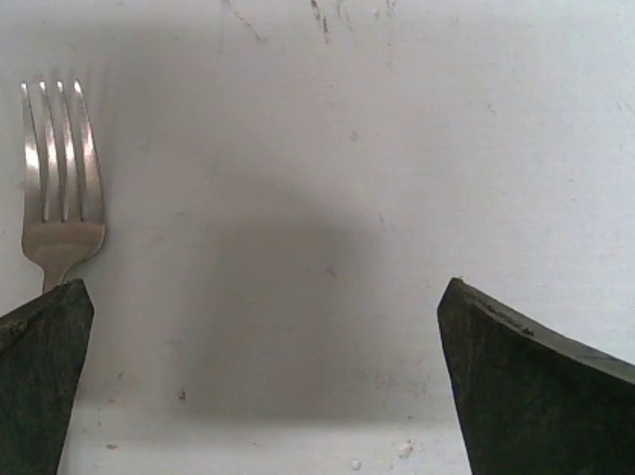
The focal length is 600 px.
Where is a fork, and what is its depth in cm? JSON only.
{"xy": [63, 237], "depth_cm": 18.7}
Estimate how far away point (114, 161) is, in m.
0.195
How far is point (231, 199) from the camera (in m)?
0.189
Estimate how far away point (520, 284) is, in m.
0.177
